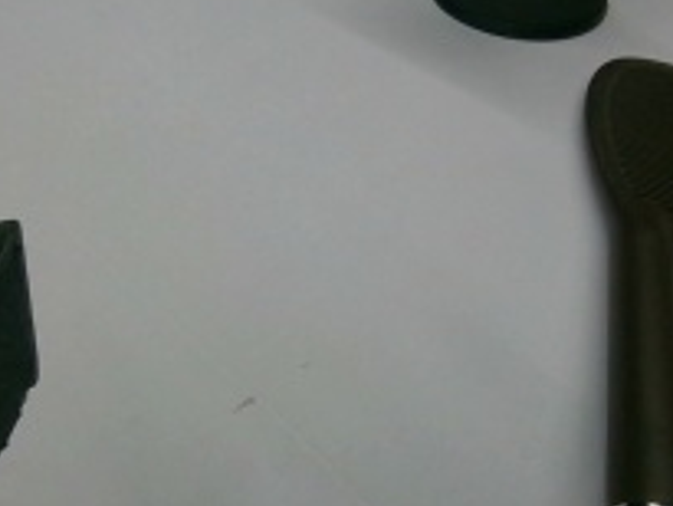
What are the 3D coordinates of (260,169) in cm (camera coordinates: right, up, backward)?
(-2.6, 2.9, -24.4)

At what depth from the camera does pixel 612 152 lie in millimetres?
244

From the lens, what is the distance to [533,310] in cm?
20.9

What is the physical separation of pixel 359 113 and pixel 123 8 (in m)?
0.127

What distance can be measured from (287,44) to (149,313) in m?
0.147

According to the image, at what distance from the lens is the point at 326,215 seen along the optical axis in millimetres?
230

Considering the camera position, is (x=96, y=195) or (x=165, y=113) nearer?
(x=96, y=195)

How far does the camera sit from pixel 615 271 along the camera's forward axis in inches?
8.24

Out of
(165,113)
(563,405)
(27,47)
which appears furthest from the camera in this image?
(27,47)

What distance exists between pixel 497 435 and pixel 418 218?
3.00 inches

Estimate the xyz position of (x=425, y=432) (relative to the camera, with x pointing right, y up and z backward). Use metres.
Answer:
(0.022, -0.044, -0.182)

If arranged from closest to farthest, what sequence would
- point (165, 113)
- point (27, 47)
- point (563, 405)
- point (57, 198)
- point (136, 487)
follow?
point (136, 487), point (563, 405), point (57, 198), point (165, 113), point (27, 47)

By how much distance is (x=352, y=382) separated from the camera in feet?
0.623

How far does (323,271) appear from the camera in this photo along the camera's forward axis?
0.215m

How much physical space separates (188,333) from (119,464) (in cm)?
4.0

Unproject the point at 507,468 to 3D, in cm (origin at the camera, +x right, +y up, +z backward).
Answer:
(4.1, -5.2, -17.7)

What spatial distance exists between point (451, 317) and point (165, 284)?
0.272 feet

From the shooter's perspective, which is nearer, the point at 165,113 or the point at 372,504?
the point at 372,504

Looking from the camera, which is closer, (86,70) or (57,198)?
(57,198)

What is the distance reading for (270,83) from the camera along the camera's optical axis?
278 millimetres

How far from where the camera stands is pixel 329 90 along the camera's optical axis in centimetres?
27.7

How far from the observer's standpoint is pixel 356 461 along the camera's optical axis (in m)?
0.176

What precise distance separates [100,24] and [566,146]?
201 mm
